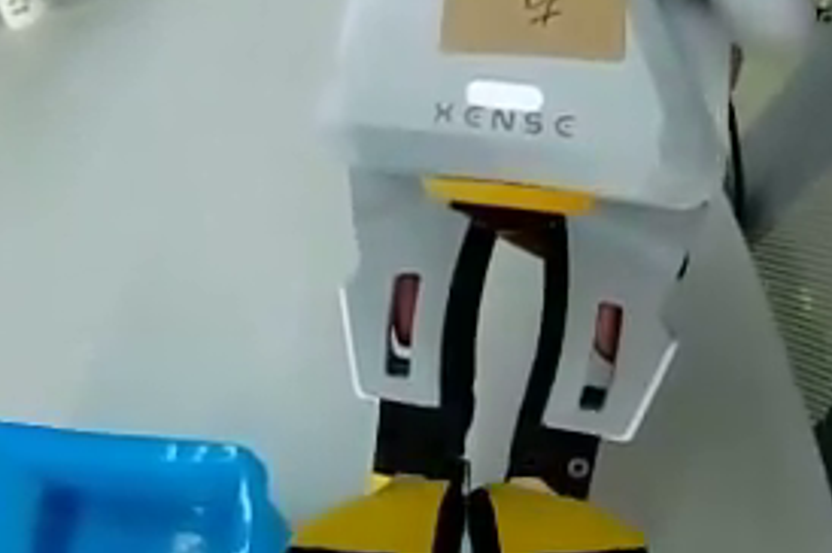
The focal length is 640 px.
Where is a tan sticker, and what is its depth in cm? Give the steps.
Location: (505, 7)
Edge pixels: (445, 4), (624, 11)
Apparent size = sqrt((624 - 445)^2 + (11 - 4)^2) = 179 px
Physical size ≈ 2.5 cm
Distance = focal length * physical size / apparent size = 640 * 2.5 / 179 = 8.9 cm
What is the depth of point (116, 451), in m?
0.174
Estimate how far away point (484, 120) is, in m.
0.086
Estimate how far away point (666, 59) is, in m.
0.087
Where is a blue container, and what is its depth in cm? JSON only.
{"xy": [68, 533], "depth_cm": 19.1}
